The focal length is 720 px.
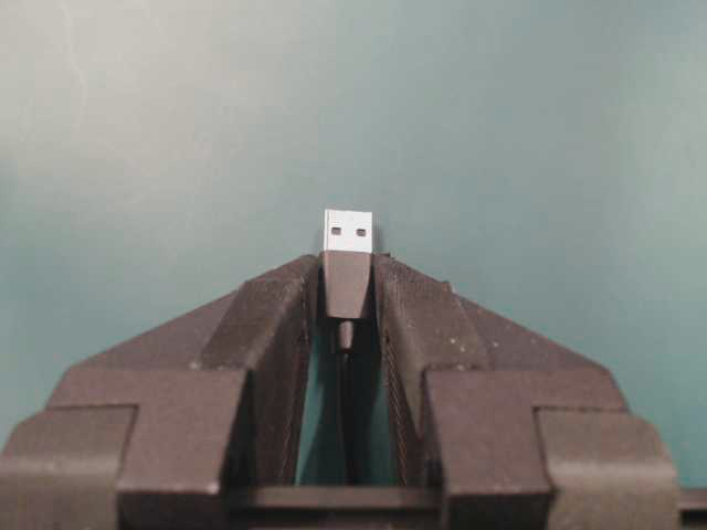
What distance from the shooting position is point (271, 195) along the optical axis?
167 millimetres

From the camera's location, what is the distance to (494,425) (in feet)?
0.25

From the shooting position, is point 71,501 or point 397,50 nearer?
point 71,501

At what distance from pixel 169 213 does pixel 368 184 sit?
47 mm

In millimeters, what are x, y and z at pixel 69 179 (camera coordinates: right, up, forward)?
(-69, 23, 176)

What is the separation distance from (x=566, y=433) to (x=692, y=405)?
0.08 m

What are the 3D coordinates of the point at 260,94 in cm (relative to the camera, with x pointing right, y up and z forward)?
(-2.2, 4.5, 17.9)

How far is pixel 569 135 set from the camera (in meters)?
0.17

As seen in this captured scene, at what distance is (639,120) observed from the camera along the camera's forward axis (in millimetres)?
165

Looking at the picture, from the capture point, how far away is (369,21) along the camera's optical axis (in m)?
0.19

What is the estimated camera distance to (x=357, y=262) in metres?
0.16

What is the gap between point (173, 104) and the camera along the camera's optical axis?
0.588ft

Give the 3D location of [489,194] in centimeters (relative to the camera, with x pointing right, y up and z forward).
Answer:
(3.2, 1.8, 16.4)

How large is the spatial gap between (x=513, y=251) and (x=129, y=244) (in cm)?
8.7

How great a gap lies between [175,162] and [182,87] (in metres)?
0.02

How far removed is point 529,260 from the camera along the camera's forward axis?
6.14 inches

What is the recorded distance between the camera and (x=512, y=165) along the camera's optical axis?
0.17 meters

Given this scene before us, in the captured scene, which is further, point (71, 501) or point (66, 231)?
point (66, 231)

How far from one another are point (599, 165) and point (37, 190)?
0.13 meters
